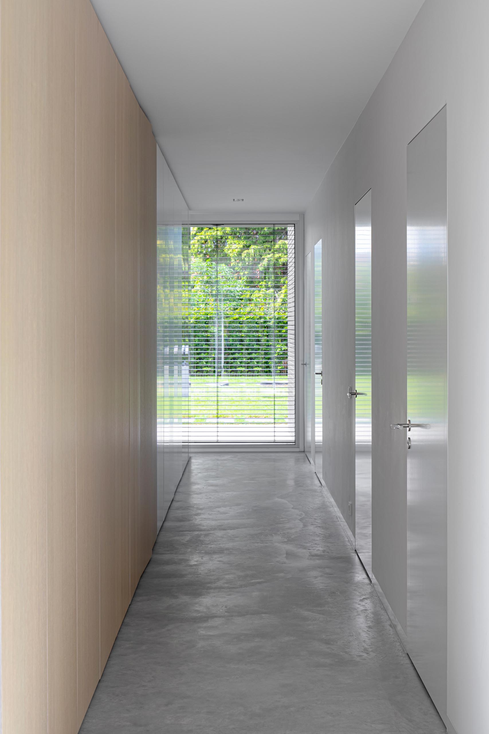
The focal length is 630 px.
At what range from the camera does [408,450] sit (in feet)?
9.36

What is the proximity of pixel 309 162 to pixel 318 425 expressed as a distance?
257 cm

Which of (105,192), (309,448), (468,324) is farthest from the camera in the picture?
(309,448)

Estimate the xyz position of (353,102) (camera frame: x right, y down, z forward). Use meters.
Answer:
(0.67, -1.61, 3.84)

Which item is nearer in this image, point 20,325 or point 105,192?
point 20,325

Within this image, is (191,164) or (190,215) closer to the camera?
(191,164)

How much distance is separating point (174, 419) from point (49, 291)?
396 centimetres

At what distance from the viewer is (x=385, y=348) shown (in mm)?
3336

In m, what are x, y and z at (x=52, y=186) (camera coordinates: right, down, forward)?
(-0.57, -0.54, 1.89)

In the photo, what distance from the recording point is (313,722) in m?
2.36

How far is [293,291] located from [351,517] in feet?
13.3

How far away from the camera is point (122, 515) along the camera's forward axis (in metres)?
3.16

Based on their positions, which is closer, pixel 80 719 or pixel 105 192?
pixel 80 719

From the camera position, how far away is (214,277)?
8.02 metres

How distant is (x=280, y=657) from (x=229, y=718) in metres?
0.52

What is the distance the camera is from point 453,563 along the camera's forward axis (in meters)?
2.22

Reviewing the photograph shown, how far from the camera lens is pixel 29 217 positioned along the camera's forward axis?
1.67 metres

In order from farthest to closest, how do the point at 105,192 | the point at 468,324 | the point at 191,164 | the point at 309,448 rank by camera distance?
the point at 309,448 > the point at 191,164 > the point at 105,192 > the point at 468,324

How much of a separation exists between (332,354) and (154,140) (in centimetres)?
219

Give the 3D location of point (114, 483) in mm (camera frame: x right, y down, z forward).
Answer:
(-606, 542, 2941)

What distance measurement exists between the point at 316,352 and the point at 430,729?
444cm

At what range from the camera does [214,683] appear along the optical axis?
104 inches

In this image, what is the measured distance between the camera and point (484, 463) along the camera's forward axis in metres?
1.92
